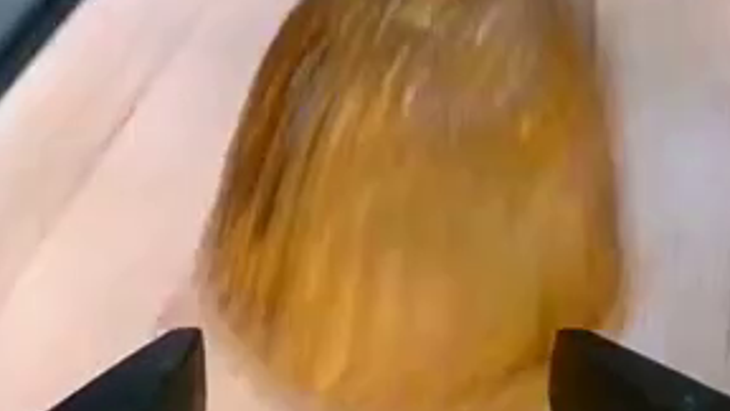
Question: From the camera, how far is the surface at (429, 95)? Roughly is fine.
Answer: ~4 in

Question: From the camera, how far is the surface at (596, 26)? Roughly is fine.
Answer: ~9 in

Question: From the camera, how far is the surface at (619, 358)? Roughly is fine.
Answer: ~4 in

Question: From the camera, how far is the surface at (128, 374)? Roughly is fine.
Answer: ~3 in

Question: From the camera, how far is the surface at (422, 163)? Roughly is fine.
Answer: ~4 in

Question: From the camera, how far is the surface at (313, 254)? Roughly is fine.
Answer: ~4 in

